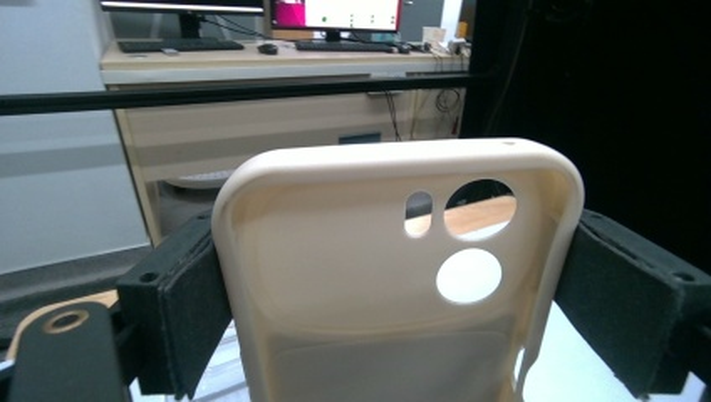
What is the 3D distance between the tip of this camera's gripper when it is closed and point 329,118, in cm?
148.8

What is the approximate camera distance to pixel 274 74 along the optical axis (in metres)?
1.346

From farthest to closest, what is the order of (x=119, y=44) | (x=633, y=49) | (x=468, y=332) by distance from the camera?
(x=119, y=44) > (x=633, y=49) > (x=468, y=332)

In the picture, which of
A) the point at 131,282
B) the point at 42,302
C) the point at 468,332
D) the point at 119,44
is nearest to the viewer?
the point at 131,282

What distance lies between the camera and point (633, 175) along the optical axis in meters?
1.201

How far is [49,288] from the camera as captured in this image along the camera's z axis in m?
1.266

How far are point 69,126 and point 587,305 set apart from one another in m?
1.437

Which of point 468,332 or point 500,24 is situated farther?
point 500,24

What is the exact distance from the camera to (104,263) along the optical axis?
135.3 centimetres

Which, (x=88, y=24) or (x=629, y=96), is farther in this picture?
(x=629, y=96)

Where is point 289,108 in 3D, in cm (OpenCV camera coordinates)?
(-27.0, -37.2, 145.4)

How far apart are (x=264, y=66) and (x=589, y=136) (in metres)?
1.230

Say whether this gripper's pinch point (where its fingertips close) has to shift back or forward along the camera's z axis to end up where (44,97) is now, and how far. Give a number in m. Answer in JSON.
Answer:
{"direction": "forward", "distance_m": 0.722}

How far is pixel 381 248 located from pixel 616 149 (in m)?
1.477

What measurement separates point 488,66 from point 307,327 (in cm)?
155.3

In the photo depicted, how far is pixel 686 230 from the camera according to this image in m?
1.075

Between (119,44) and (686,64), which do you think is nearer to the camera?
(686,64)

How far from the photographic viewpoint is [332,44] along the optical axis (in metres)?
1.680

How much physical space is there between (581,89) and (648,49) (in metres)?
0.266

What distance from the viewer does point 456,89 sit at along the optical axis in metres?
1.779

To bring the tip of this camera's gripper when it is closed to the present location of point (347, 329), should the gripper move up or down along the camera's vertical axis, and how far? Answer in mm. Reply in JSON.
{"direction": "down", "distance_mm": 24}

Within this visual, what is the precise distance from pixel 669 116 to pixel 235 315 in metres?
1.395

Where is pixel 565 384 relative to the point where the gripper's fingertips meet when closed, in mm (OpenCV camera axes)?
(196, 173, 241)

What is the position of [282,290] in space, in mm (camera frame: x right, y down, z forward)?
(-17, 21, 84)

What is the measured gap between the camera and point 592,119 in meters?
1.325

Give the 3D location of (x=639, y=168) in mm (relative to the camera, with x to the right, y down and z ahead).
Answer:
(923, -106, 1177)

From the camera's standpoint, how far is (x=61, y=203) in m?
1.214
